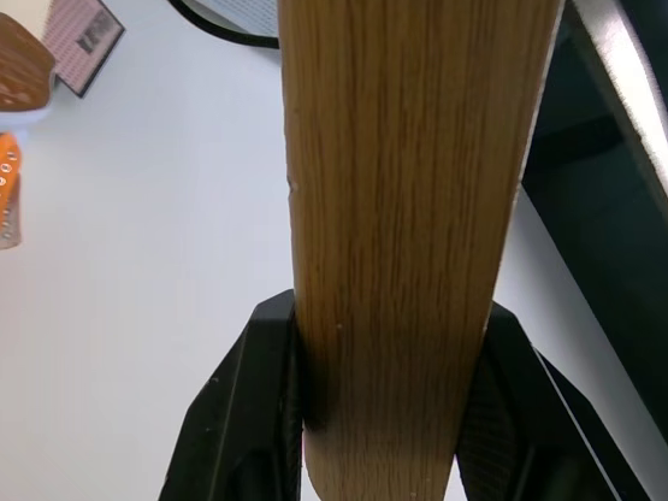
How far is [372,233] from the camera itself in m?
0.064

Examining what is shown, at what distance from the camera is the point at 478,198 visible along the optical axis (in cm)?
6.1

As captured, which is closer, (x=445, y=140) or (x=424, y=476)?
(x=445, y=140)

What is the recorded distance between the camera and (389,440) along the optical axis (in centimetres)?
8.4

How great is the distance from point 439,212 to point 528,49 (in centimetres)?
2.1

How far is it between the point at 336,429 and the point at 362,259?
0.036 metres

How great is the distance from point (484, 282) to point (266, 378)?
33 mm

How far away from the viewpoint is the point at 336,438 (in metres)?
0.086

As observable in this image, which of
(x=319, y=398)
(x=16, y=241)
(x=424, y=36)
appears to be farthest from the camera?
(x=16, y=241)

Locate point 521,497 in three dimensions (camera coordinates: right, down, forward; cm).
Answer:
(2.5, 3.3, 6.2)

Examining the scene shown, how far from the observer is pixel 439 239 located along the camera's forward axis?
64 mm

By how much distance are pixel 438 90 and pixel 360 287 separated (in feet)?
0.091

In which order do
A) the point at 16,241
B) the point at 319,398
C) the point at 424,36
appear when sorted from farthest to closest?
the point at 16,241
the point at 319,398
the point at 424,36

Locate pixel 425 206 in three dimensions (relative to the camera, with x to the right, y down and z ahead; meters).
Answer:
(0.012, -0.006, 0.062)

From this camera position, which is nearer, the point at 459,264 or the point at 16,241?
the point at 459,264

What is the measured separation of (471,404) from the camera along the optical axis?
3.03 inches

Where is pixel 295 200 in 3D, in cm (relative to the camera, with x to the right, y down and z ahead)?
(-0.5, -0.7, 6.4)

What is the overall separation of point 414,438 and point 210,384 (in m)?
0.040

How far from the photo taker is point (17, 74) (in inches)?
15.07

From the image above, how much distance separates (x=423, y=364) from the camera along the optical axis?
0.240ft

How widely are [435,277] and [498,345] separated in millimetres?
16

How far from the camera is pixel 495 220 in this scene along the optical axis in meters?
0.063

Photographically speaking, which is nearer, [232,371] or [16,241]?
[232,371]
